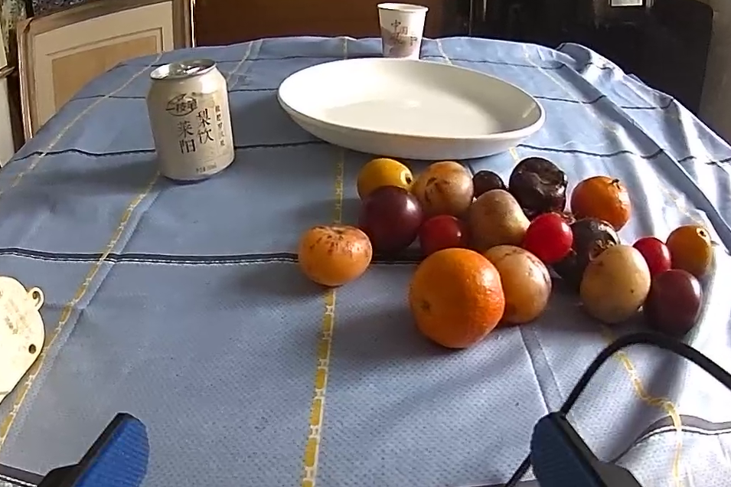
(1) Reading the picture downward from its upper edge, which comes last, the paper cup or the large orange at (458, 303)?
Solution: the large orange
(2) Suppose one were moved onto the camera's line of sight to the other, both keeping their distances. Which of the large orange at (458, 303) or the paper cup would be blocked?
Solution: the paper cup
